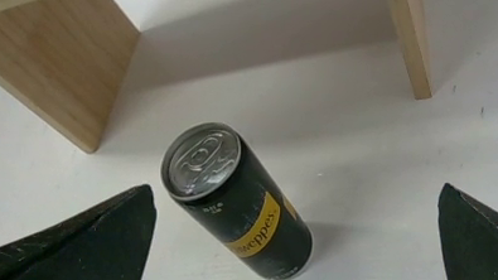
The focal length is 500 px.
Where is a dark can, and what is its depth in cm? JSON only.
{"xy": [213, 173], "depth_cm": 29.5}
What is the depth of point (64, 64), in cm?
54.5
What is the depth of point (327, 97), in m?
0.49
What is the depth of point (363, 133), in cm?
45.4
